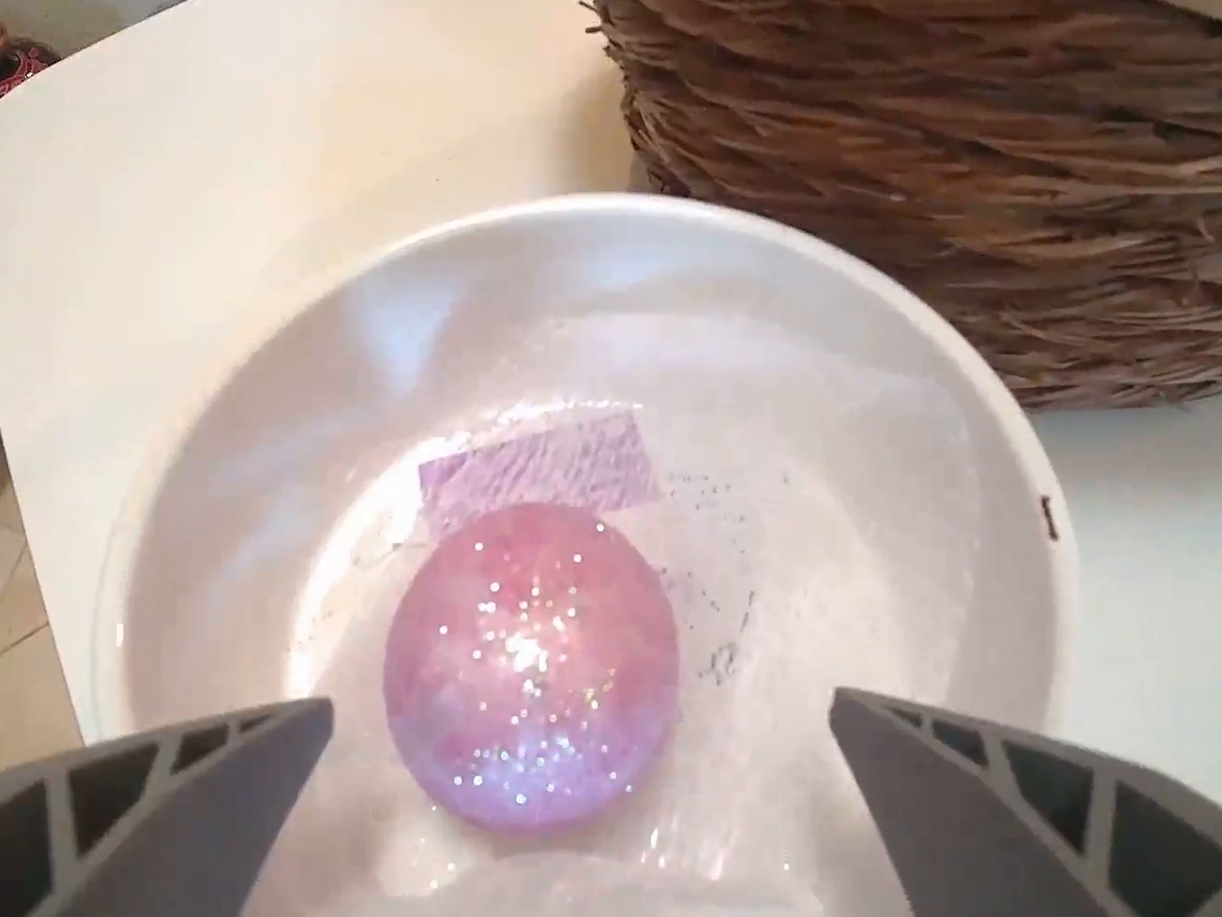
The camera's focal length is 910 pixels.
Judging by eye, the shallow white bowl at pixel [853, 521] is sixteen centimetres from the camera.
For the pink glitter egg at pixel [528, 657], the width is four centimetres.
